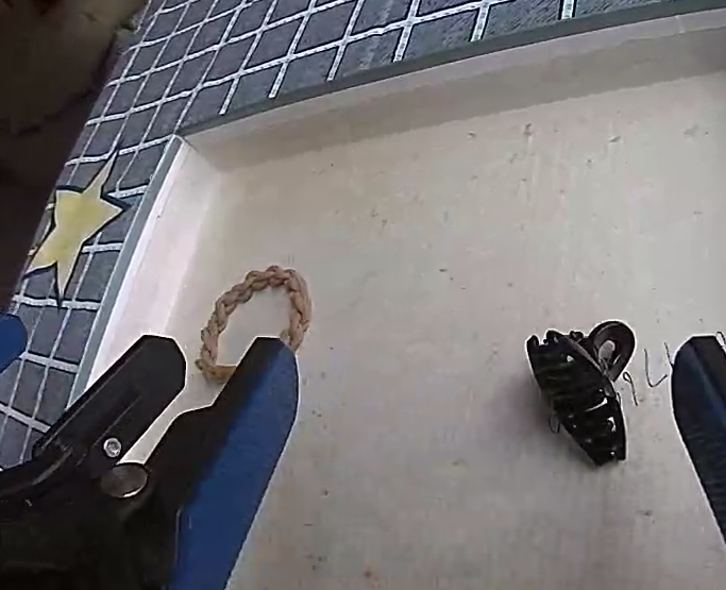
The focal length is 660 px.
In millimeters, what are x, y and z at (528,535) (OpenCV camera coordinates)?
(42, 67, 168)

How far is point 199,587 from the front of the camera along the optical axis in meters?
0.077

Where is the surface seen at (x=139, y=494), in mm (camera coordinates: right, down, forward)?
(-31, 28, 83)

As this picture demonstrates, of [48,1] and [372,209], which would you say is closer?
[372,209]

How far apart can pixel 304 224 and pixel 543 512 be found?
159 millimetres

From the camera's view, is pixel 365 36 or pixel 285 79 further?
pixel 285 79

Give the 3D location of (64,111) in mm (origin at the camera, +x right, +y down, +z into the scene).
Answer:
(-668, -366, 1288)

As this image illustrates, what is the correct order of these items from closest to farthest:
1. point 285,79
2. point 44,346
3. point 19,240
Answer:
point 285,79 → point 44,346 → point 19,240

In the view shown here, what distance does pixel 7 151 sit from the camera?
61.92 inches

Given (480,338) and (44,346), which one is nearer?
(480,338)

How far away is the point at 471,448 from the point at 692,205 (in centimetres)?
9.8

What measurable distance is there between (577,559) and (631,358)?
0.058 meters

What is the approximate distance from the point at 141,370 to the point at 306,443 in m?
0.075

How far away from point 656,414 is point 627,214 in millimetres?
65

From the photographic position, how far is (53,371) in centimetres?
36.7

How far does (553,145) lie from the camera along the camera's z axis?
21.7 cm

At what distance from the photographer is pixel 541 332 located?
190 millimetres

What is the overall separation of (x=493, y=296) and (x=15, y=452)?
321mm

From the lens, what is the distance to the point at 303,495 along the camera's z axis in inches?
8.57

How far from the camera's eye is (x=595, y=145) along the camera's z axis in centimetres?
20.6

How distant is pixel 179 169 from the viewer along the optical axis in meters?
0.320

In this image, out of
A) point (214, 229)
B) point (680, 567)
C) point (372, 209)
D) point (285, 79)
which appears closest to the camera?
point (680, 567)

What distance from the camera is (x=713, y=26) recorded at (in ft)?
0.565
